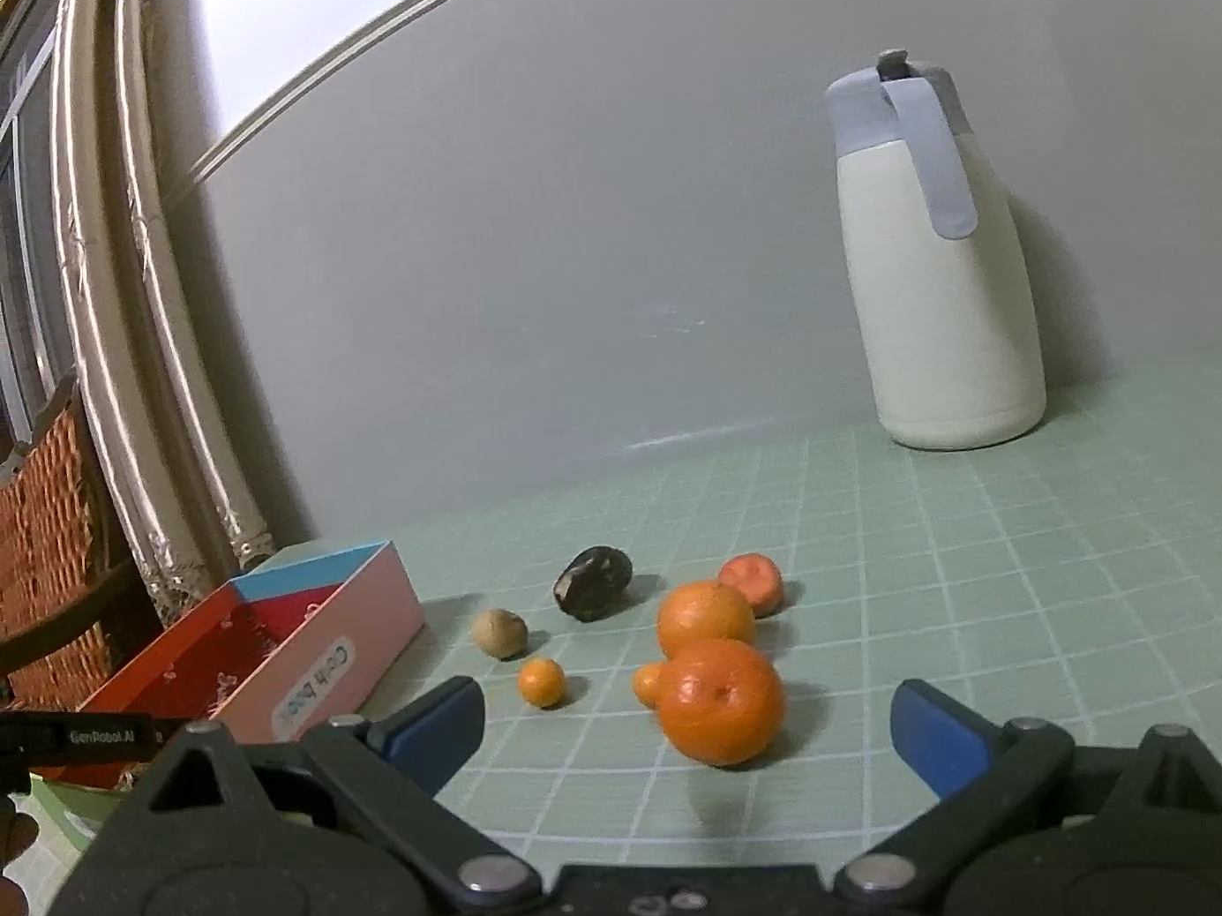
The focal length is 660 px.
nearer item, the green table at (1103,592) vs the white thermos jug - the green table
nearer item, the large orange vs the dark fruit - the large orange
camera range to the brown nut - 31.9 centimeters
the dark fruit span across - 3.2 centimeters
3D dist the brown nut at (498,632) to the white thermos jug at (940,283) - 32.9 centimeters
